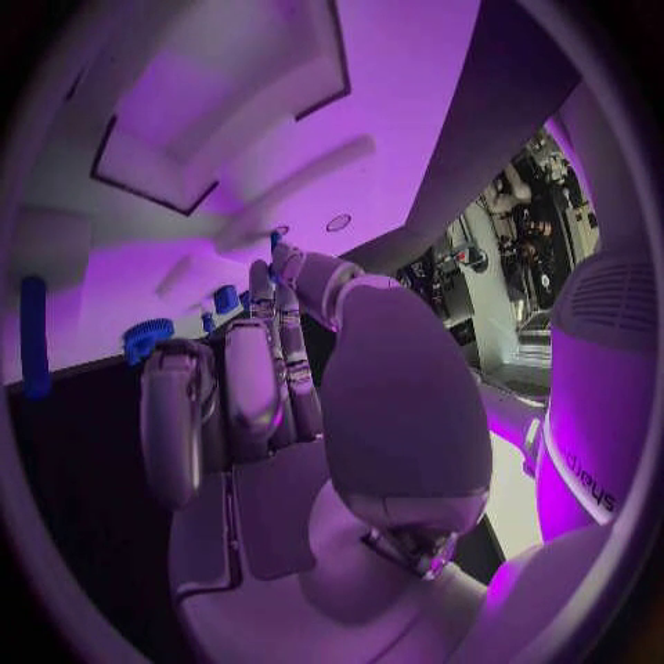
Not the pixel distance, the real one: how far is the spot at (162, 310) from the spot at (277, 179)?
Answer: 16 cm
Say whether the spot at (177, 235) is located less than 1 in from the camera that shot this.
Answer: no
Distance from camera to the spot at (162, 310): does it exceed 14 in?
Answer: no
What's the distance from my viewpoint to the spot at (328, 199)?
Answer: Looks like 11 cm.
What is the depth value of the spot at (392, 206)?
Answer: Close to 17 cm.
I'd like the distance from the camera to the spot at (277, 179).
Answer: It's 8 cm away.
